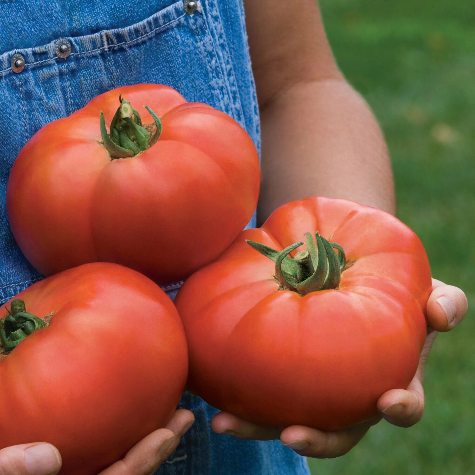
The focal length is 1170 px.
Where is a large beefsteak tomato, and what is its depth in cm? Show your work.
Location: (309, 316)
Opposite edges: (188, 385), (423, 250)
Size in the image = √((423 - 188)² + (385 - 250)²) = 271 px
Actual size ≈ 12.0 cm
Depth = focal length × actual size / size in the image = 1170 × 12.0 / 271 = 51.8 cm
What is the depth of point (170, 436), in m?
0.504
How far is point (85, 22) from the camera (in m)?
0.574
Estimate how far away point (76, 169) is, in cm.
52.3
